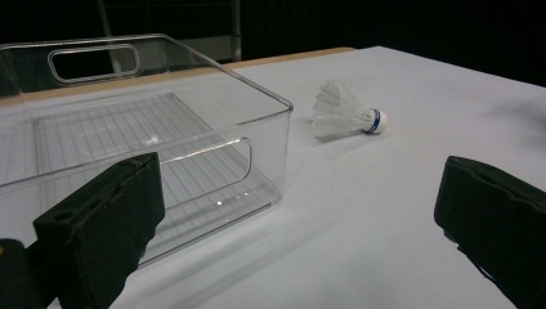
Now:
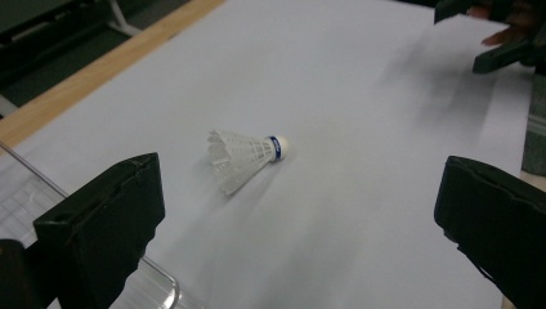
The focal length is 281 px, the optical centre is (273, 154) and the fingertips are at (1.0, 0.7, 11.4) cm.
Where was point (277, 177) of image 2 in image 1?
[369, 143]
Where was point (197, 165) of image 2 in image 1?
[299, 119]
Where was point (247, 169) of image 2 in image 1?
[344, 127]
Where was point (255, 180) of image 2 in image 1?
[348, 139]
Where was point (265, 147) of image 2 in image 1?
[367, 114]
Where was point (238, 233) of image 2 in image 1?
[324, 164]
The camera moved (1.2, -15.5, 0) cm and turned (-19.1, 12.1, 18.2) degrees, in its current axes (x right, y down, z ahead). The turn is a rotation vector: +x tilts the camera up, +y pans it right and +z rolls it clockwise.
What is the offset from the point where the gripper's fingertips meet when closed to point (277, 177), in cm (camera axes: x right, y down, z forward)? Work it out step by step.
Match in image 1: (369, 143)
Lens distortion: small
Corrected for the turn = (369, 143) rotated by (19.1, -12.1, -18.2) degrees = (288, 26)
Disparity in y = 26 - 177 = -151 px
Pixels from centre = 26 - 154 = -128 px
Depth = (focal length * move down - pixels from centre * move ahead) / disparity = (281 * (-15.5) - (-128) * 0) / (-151) = (-4355.5 - 0) / (-151) = -4355.5 / (-151) = 28.8 cm
Right of the camera = (x - centre x) * depth / focal length = (277 - 273) * 28.8 / 281 = 0.4 cm
Down from the camera = (y - centre y) * depth / focal length = (177 - 154) * 28.8 / 281 = 2.4 cm
Offset = (right, down, depth) - fingertips = (0.4, 2.4, 28.8) - (1.0, 0.7, 11.4) = (-0.6, 1.7, 17.4) cm
Between the fingers? no
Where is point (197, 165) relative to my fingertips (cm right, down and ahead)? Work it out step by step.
Match in image 1: (299, 119)
Lens distortion: small
Corrected for the turn = (299, 119) rotated by (19.1, -12.1, -18.2) degrees = (210, 19)
Disparity in y = 19 - 165 = -146 px
Pixels from centre = 19 - 154 = -135 px
Depth = (focal length * move down - pixels from centre * move ahead) / disparity = (281 * (-15.5) - (-135) * 0) / (-146) = (-4355.5 - 0) / (-146) = -4355.5 / (-146) = 29.8 cm
Right of the camera = (x - centre x) * depth / focal length = (197 - 273) * 29.8 / 281 = -8.1 cm
Down from the camera = (y - centre y) * depth / focal length = (165 - 154) * 29.8 / 281 = 1.2 cm
Offset = (right, down, depth) - fingertips = (-8.1, 1.2, 29.8) - (1.0, 0.7, 11.4) = (-9.1, 0.5, 18.4) cm
Between the fingers? no
